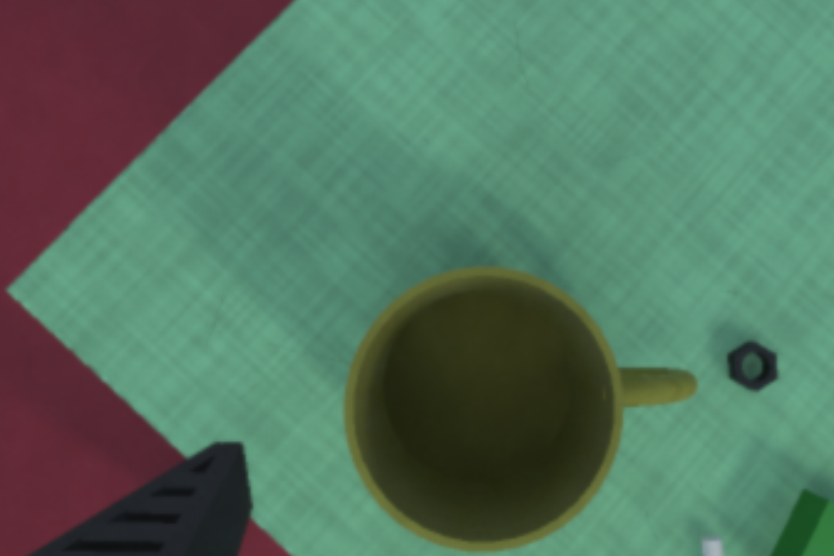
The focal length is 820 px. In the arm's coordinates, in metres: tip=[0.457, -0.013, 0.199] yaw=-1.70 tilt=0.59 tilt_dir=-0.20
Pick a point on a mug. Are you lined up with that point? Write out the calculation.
Mug: pixel (490, 408)
Spot straight below the gripper: (494, 386)
Offset right in the image ≈ -0.002 m
Offset up in the image ≈ -0.010 m
Image right, in the arm's axes = (cos(yaw), sin(yaw)) = (cos(-1.70), sin(-1.70)) = (-0.129, -0.992)
Image up, in the arm's axes = (-sin(yaw), cos(yaw)) = (0.992, -0.129)
Move = offset right · image right + offset up · image up = -0.002 · (-0.129, -0.992) + (-0.010) · (0.992, -0.129) = (-0.010, 0.003) m
Target = tip + move = (0.457, -0.013) + (-0.010, 0.003) = (0.447, -0.010) m
Distance to move = √((-0.010)² + 0.003²) = 0.010 m
Lined up (within 0.02 m)? 0.010 < 0.02, so yes
